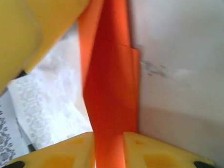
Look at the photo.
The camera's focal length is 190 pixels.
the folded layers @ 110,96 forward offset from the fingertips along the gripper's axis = 0.4 in
